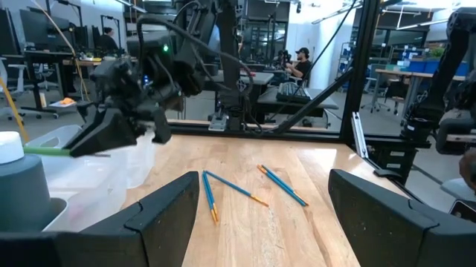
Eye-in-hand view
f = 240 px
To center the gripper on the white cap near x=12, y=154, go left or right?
Left
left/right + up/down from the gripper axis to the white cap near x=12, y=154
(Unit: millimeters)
Left 215 mm, down 34 mm
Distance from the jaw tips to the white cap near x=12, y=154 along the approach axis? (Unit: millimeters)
98 mm
